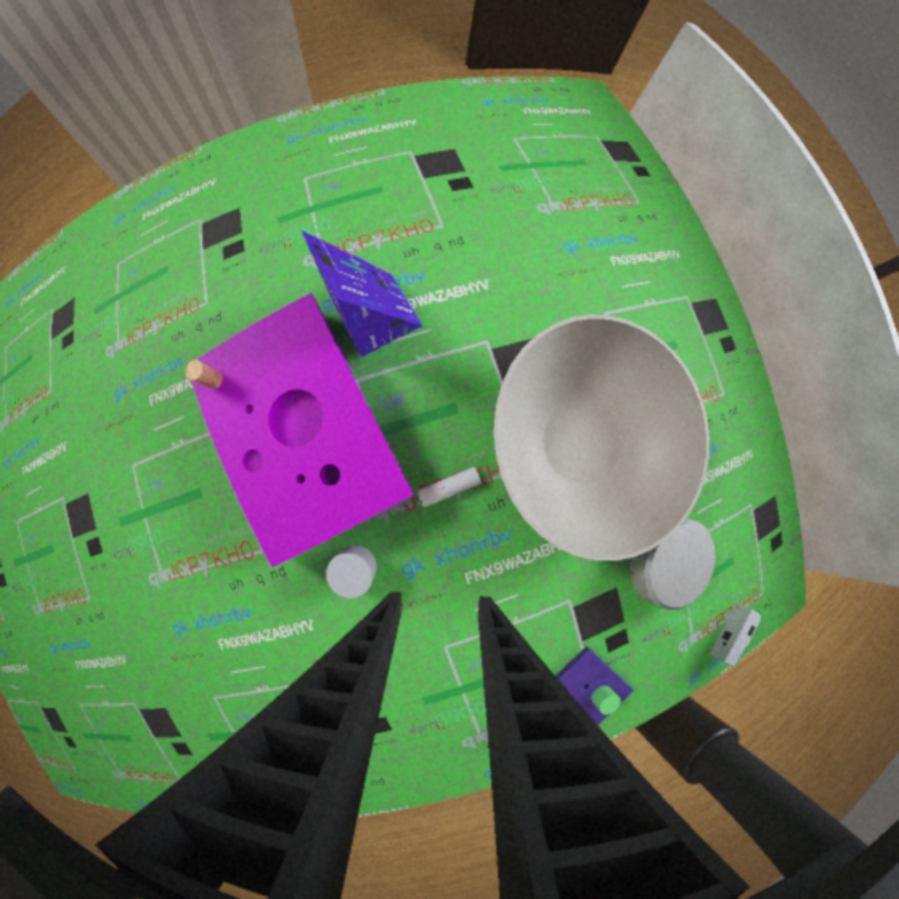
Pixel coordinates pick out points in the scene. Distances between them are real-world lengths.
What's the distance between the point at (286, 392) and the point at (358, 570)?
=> 5.6 in
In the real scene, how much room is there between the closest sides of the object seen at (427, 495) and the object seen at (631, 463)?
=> 1.0 in
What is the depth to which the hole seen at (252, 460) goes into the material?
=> 0.2 in
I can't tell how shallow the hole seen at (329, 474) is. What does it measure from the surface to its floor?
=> 0.8 in
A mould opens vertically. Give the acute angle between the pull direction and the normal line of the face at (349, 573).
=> 0 degrees
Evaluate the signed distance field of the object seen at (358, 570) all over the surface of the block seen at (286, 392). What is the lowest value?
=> 0.6 in
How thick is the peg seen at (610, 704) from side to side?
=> 0.8 in
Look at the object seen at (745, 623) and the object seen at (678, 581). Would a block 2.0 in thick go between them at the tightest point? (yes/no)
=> yes
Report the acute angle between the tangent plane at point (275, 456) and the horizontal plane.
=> 0 degrees
